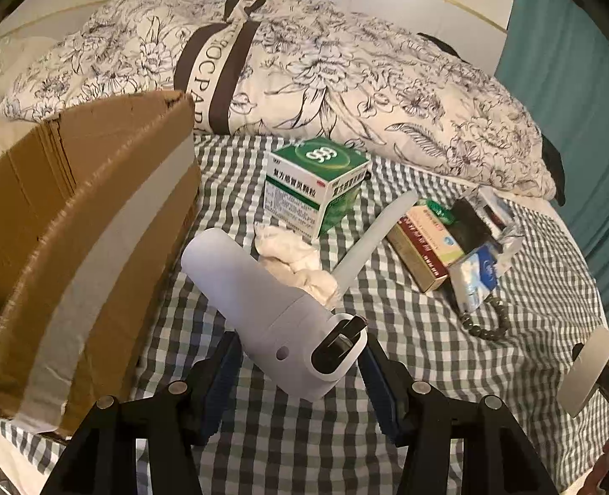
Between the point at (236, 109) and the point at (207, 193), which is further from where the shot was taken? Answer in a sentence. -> Of the point at (207, 193) and the point at (236, 109), the one sitting further away is the point at (236, 109).
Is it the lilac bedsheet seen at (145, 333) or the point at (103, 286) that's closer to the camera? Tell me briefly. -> I can't find the lilac bedsheet in this picture.
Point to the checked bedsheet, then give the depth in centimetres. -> (414, 320), 23.0 centimeters
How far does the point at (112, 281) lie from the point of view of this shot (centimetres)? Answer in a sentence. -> From the viewpoint of this photo, the point at (112, 281) is 11.8 centimeters away.
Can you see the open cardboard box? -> Yep
